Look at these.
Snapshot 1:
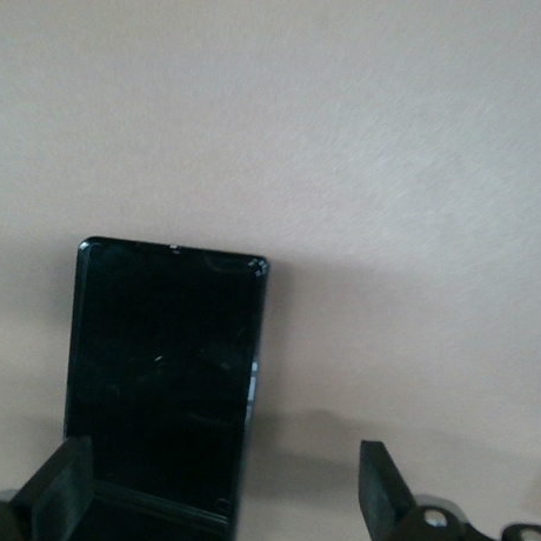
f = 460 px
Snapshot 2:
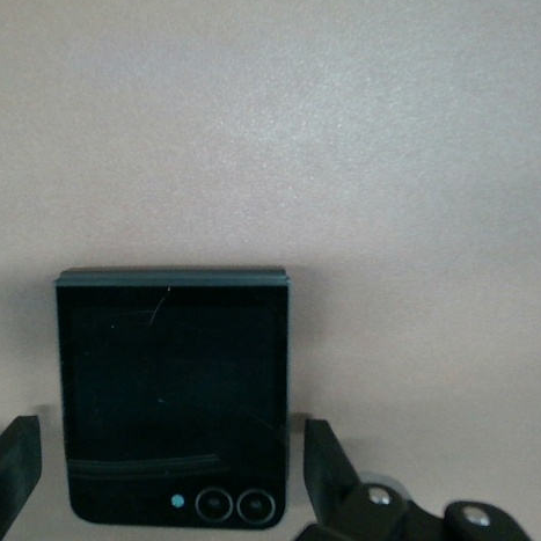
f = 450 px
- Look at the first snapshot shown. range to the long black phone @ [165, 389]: 6.4 inches
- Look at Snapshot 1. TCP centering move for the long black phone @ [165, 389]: 0.9 inches to the left, 0.9 inches up
